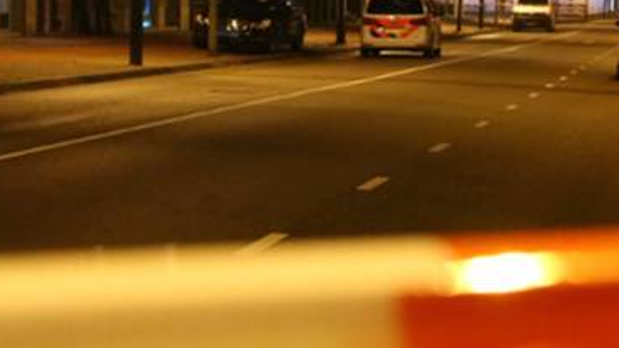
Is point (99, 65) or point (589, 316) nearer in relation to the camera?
point (589, 316)

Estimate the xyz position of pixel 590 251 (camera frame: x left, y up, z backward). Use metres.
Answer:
(-0.43, -0.12, -2.43)

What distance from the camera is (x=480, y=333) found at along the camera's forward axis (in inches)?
84.2

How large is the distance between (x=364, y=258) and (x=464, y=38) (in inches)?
2290

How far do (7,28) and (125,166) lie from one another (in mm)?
26572

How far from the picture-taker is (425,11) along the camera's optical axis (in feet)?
131

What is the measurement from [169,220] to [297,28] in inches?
1174

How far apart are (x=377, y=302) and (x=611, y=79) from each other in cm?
3193

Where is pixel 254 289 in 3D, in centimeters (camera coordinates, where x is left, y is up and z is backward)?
(7, -15, -206)

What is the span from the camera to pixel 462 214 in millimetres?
11852

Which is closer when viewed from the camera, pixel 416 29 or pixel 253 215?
pixel 253 215

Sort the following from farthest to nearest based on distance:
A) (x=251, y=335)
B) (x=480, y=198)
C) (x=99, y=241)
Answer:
1. (x=480, y=198)
2. (x=99, y=241)
3. (x=251, y=335)

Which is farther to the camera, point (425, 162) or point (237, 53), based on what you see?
point (237, 53)

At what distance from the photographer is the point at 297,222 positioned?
1102cm

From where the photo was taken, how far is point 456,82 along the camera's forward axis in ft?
98.5

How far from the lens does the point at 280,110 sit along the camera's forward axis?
21596mm

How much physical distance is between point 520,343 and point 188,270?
46cm

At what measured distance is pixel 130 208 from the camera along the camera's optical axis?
1155 centimetres

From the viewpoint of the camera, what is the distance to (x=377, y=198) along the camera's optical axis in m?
12.5

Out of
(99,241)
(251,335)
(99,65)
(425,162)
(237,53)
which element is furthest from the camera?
(237,53)

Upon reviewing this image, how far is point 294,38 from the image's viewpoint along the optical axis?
40.4m

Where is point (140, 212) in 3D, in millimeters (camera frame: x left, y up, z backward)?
(1211, -275, -11390)

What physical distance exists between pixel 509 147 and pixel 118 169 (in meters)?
5.16
